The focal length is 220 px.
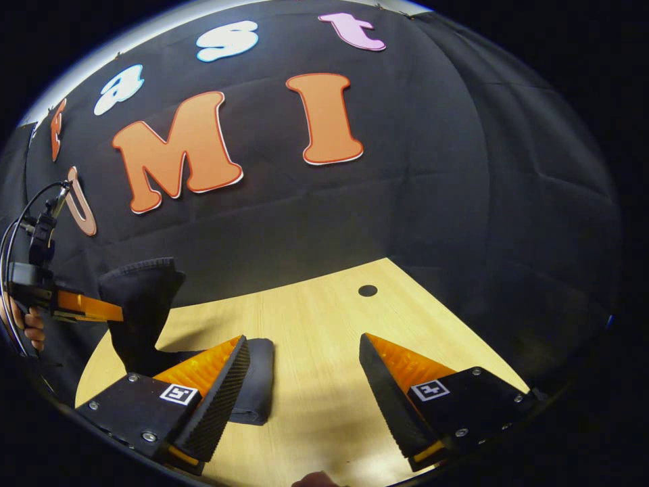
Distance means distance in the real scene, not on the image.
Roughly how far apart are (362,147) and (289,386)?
0.639m

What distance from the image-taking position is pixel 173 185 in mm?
439

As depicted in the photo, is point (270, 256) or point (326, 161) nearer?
point (326, 161)

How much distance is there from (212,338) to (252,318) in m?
0.130

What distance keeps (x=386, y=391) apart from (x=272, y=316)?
1.646ft

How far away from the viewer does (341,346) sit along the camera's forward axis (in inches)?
16.30

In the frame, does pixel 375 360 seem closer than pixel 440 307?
Yes

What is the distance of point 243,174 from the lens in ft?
1.570

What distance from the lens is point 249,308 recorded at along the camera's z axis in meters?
0.584

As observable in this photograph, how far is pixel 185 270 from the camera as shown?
56.5 centimetres

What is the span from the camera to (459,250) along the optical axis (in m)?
0.674

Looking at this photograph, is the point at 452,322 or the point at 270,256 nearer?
the point at 452,322

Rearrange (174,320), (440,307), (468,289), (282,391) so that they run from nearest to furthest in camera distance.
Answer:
(282,391) → (440,307) → (174,320) → (468,289)

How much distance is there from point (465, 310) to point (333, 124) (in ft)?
2.991

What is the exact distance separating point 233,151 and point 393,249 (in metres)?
0.586

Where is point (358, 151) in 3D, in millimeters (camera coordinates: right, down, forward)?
(94, -270, 513)

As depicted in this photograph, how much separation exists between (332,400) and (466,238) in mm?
691

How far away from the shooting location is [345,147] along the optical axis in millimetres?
501

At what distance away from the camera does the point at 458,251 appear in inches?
26.62

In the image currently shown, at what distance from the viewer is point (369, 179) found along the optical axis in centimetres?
56.1

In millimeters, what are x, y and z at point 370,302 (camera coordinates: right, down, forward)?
(122, 173, 540)

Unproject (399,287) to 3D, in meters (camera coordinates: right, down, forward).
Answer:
(0.215, 0.140, 0.581)

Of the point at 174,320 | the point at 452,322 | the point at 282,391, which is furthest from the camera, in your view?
the point at 174,320
